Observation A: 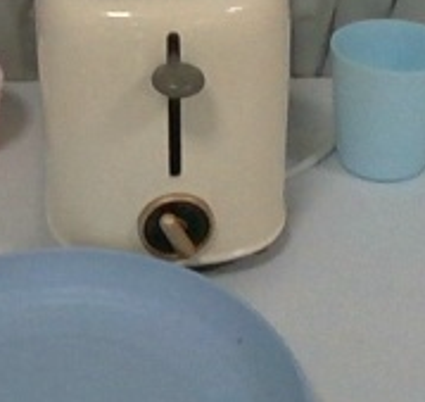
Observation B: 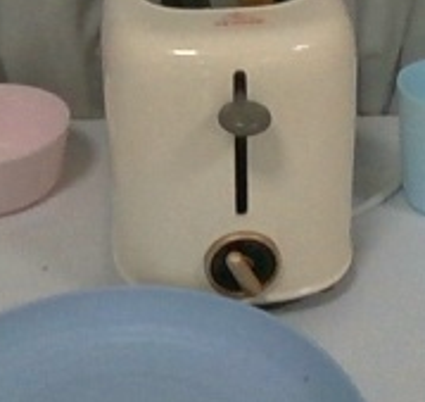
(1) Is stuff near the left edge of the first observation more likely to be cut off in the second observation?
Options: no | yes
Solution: no
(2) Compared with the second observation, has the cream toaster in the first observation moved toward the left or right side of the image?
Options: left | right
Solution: left
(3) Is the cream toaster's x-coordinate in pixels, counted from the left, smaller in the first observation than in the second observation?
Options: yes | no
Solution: yes
